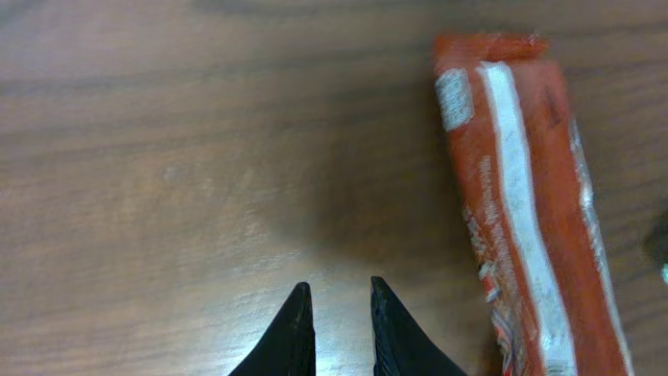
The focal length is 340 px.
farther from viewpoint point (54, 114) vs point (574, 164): Point (54, 114).
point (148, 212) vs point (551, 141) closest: Point (551, 141).
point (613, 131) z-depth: 0.13 meters.
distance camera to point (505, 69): 0.13 meters.
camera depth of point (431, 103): 0.14 meters.
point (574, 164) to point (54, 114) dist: 0.21 meters.
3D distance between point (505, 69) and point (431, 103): 0.03 meters.
